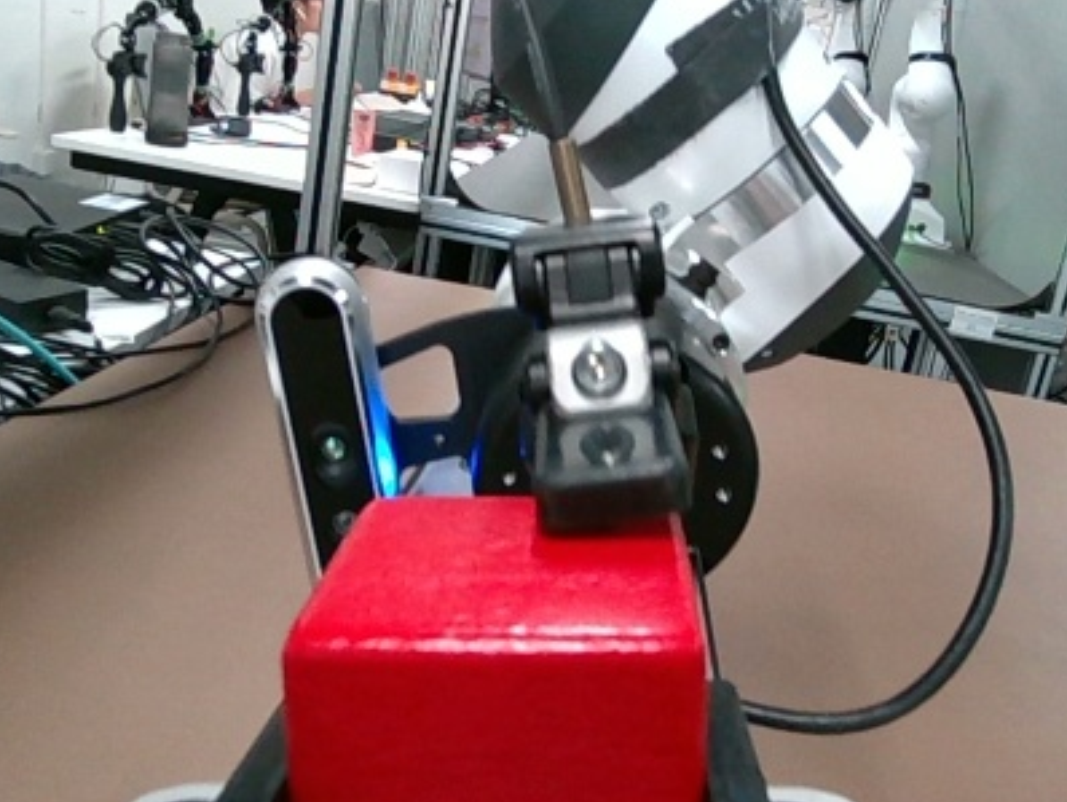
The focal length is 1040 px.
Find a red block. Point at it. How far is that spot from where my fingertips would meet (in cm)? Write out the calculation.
Where the fingertips would meet: at (511, 734), depth ≈ 16.4 cm
Red block: at (494, 679), depth ≈ 12.0 cm
Ahead = object depth - fingertip depth = 12.0 - 16.4 = -4.4 cm
Right of the fingertips ≈ 0.1 cm
Down from the fingertips ≈ -2.3 cm
Distance = √(ahead² + right² + down²) = √((-4.4)² + 0.1² + (-2.3)²) = 5.0 cm
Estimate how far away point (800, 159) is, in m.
0.366
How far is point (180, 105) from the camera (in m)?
2.342
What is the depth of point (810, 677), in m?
0.621
